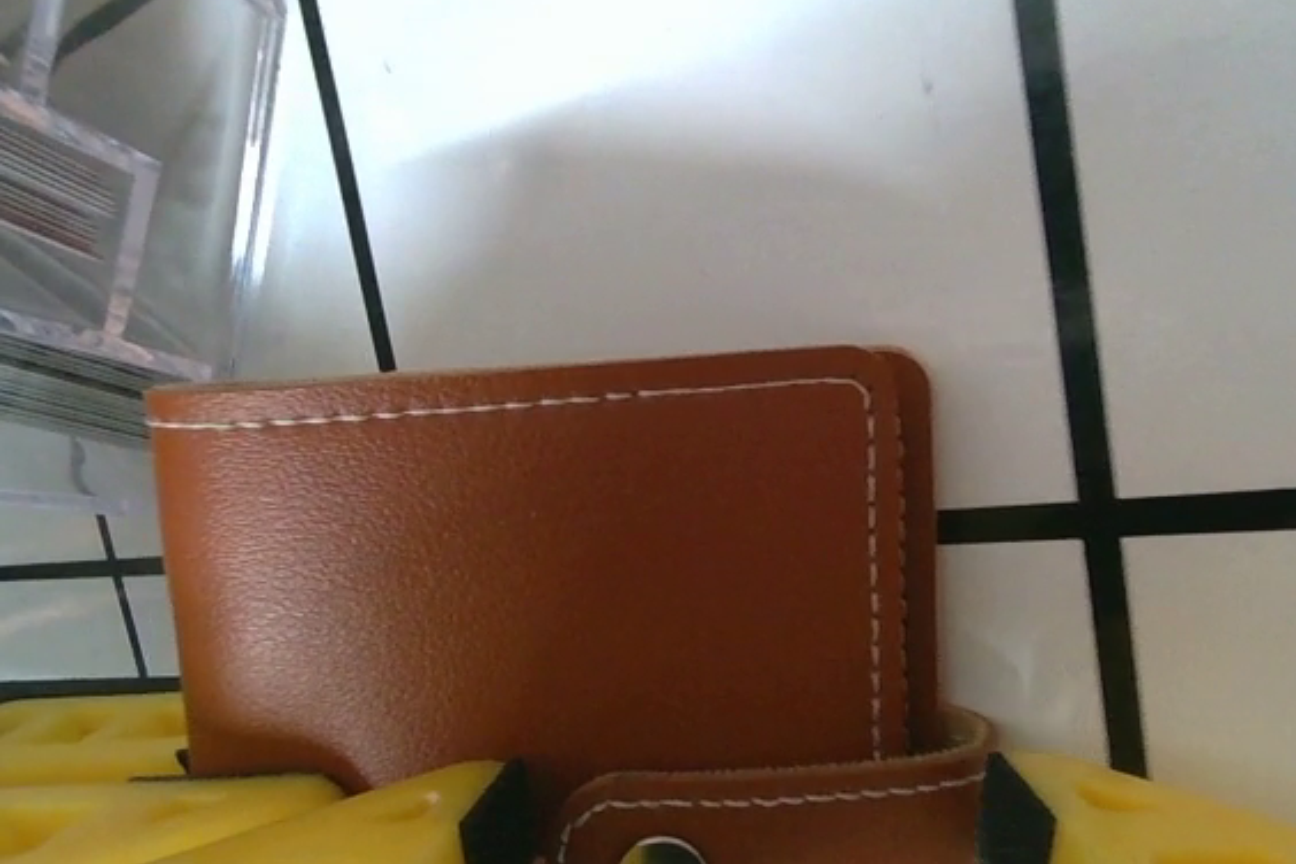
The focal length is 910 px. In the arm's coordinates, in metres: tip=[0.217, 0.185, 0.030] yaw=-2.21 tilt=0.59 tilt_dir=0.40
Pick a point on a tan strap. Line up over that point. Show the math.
Tan strap: pixel (855, 851)
Going straight down, the gripper lands at: (754, 804)
Gap right in the picture ≈ 0.011 m
Gap up in the picture ≈ -0.003 m
Picture right, in the arm's axes = (cos(yaw), sin(yaw)) = (cos(-2.21), sin(-2.21)) = (-0.597, -0.803)
Picture up, in the arm's axes = (-sin(yaw), cos(yaw)) = (0.803, -0.597)
Move = gap right × picture right + gap up × picture up = 0.011 × (-0.597, -0.803) + (-0.003) × (0.803, -0.597) = (-0.009, -0.007) m
New position = tip + move = (0.217, 0.185) + (-0.009, -0.007) = (0.208, 0.178) m
Distance to move = √((-0.009)² + (-0.007)²) = 0.011 m
Lined up to begin with (within 0.02 m)? 0.011 < 0.02, so yes
